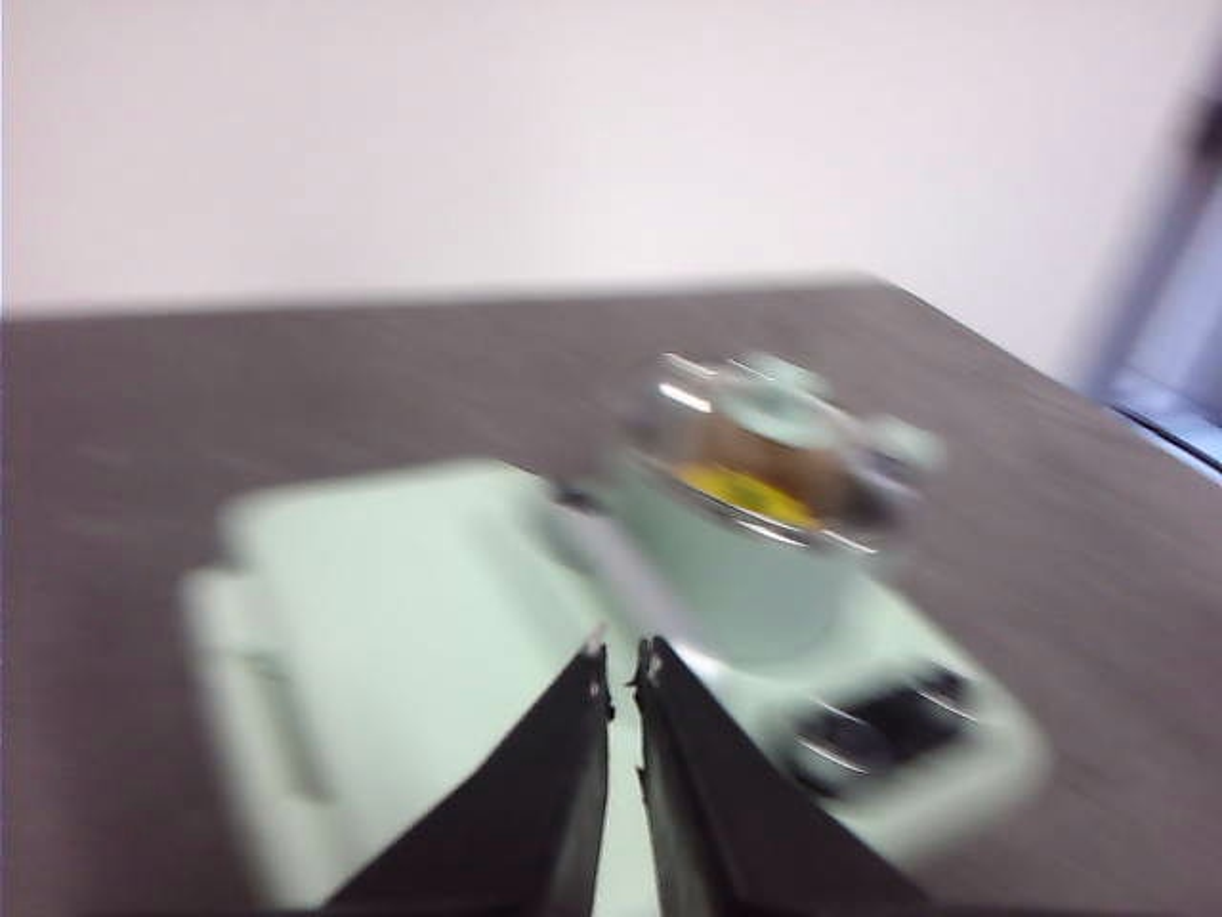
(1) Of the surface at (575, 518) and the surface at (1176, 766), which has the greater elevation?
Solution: surface at (575, 518)
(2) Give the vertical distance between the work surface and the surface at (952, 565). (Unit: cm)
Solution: 0.0
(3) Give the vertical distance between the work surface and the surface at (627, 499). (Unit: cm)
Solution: 10.8
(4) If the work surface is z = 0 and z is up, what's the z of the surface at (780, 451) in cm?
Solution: 14.9
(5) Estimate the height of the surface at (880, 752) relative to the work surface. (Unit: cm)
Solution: 6.0
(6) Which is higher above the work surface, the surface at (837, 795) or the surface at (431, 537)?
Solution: surface at (431, 537)
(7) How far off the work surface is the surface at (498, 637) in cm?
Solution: 8.7
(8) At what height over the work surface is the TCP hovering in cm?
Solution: 28.2
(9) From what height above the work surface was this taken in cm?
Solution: 37.5
